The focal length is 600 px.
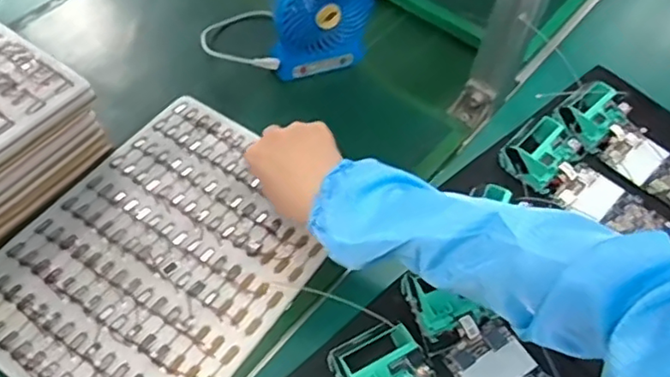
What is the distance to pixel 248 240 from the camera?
548 mm

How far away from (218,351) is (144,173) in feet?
0.671

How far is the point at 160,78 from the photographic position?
2.594ft

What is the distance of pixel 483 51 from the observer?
66.1cm

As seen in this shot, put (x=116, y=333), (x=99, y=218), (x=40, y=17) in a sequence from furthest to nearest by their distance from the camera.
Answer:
(x=40, y=17) → (x=99, y=218) → (x=116, y=333)

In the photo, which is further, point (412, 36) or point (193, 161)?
point (412, 36)

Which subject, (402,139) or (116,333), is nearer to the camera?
(116,333)

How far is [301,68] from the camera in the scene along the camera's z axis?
2.273ft

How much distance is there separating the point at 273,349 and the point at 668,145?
0.473 metres

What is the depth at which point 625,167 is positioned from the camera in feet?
2.087

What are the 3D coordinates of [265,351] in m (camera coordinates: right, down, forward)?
(-0.059, 0.138, 0.493)

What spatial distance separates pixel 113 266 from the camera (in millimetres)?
522

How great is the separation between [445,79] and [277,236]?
0.330 metres

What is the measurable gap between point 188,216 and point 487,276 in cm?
28.8

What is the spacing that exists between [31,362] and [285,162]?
25.9cm

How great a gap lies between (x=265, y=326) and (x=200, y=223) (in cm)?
12.1

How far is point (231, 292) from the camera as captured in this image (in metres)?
0.514

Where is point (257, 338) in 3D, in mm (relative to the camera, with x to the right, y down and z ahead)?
(-66, 127, 495)

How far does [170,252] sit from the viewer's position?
0.534 meters

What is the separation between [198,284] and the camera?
1.699 ft

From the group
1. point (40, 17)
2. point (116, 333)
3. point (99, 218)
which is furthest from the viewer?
point (40, 17)

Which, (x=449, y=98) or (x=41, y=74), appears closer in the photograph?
(x=41, y=74)

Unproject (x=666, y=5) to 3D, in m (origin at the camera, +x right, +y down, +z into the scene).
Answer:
(0.396, -0.217, 0.741)
